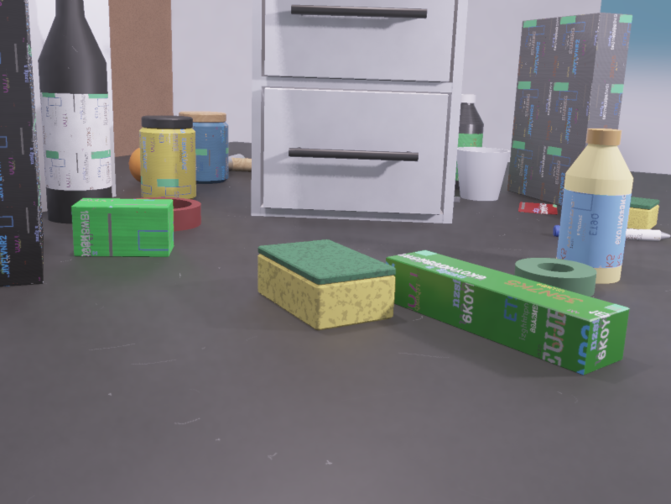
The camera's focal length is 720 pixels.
<question>Is the camera more than 20 centimetres away from the sponge at (326, 283)?</question>
<answer>yes</answer>
<question>what is distance of pixel (223, 23) to the camera
Give it in centimetres. Round it.</question>
<answer>The depth is 361 centimetres.</answer>
<question>Say whether the box at (122, 228) is located less than 92 centimetres from the camera that shot this.</question>
<answer>yes</answer>
